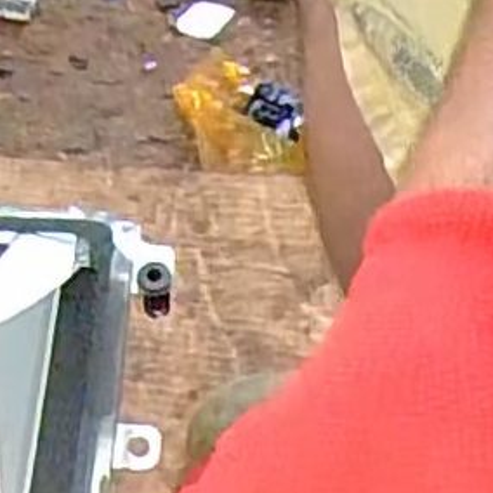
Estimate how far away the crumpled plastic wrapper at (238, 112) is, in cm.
89.4
